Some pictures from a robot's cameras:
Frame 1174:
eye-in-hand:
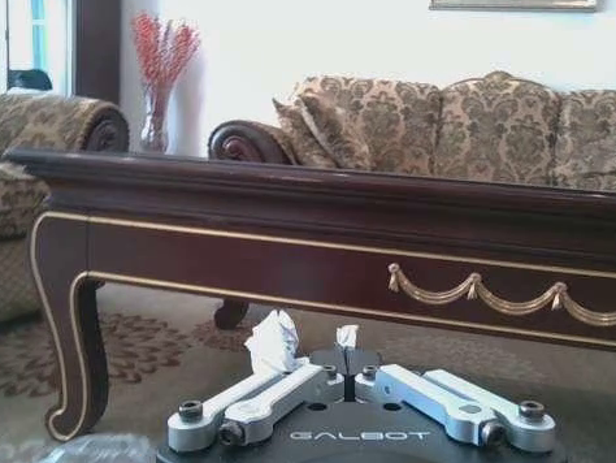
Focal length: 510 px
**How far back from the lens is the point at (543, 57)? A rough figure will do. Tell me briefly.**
I'd estimate 2.5 m.

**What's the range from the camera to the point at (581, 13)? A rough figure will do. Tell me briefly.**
Looks like 2.5 m.

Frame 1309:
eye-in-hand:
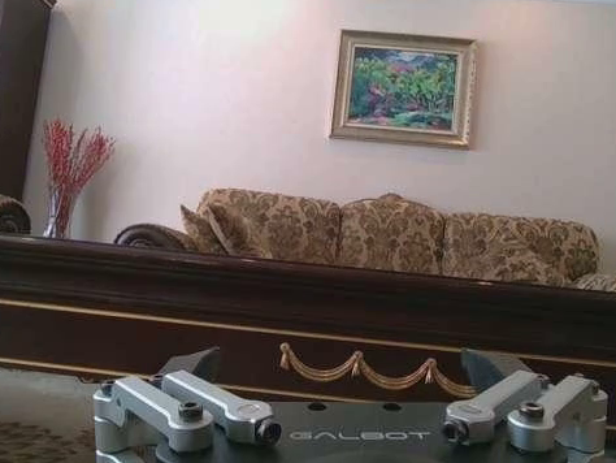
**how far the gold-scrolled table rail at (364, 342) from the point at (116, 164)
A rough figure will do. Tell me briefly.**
Best guess: 2.7 m.

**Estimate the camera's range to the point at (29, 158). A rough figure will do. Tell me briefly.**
It's about 3.1 m away.

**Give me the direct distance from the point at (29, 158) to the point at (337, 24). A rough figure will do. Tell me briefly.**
It's about 2.0 m.

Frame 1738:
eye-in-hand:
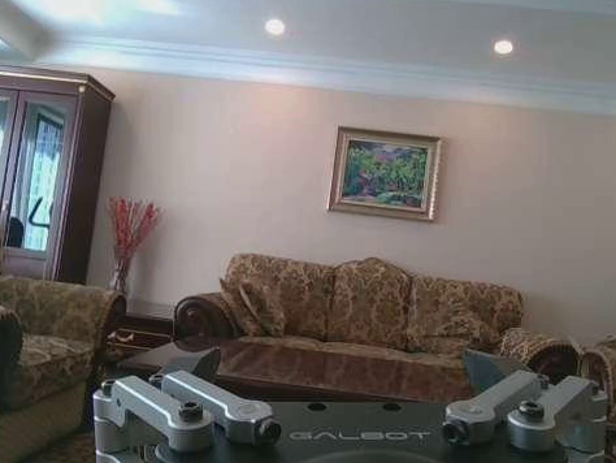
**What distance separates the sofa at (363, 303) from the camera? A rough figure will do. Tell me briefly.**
Close to 3.5 m.

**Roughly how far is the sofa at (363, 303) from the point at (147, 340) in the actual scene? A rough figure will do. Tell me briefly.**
It comes to 1.4 m.

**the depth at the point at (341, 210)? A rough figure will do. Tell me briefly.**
3.9 m from the camera.

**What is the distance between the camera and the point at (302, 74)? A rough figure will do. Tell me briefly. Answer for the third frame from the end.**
About 2.8 m from the camera.

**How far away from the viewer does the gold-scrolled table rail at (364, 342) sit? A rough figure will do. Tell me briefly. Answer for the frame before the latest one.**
The camera is 0.8 m from the gold-scrolled table rail at (364, 342).

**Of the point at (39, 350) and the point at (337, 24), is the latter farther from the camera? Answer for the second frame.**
Yes.

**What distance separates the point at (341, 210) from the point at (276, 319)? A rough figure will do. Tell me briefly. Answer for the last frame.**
Roughly 1.1 m.

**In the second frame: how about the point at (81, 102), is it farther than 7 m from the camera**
No.

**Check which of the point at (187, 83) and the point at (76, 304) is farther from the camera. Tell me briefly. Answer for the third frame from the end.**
The point at (187, 83), it's more distant.

